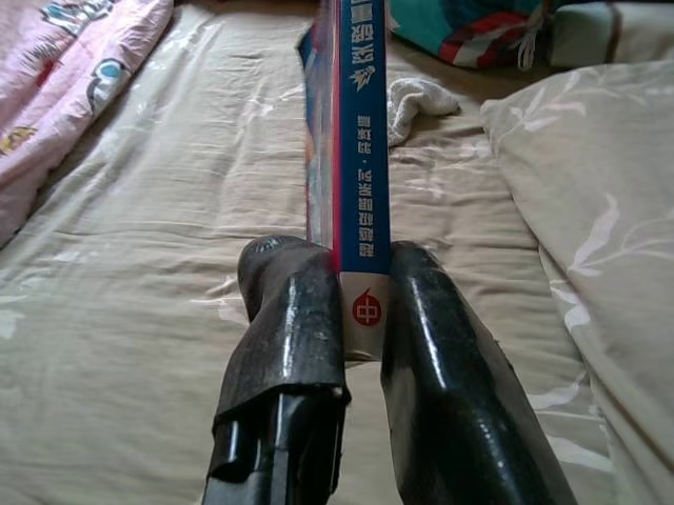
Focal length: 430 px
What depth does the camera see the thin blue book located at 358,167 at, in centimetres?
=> I'd estimate 8.5 centimetres.
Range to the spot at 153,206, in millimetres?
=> 565 millimetres, roughly.
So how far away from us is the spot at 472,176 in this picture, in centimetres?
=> Close to 55.2 centimetres.
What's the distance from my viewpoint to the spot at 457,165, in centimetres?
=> Looks like 56.9 centimetres.
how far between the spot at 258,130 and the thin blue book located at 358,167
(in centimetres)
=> The distance is about 60.4 centimetres.
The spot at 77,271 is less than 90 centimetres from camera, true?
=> Yes
